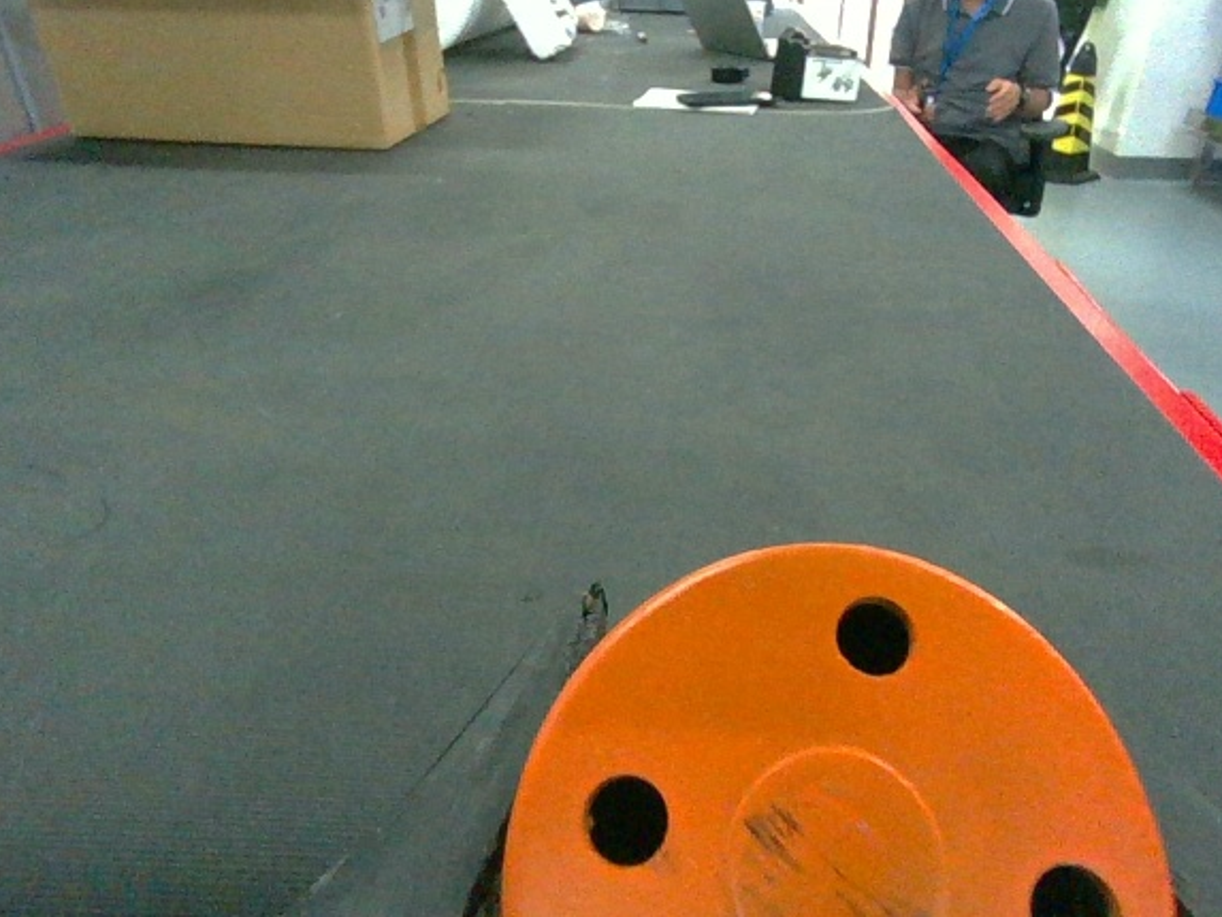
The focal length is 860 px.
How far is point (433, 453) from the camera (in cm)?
53.0
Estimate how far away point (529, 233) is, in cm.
90.1
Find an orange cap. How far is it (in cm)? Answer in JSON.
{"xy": [839, 747], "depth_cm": 6.5}
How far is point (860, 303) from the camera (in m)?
0.763
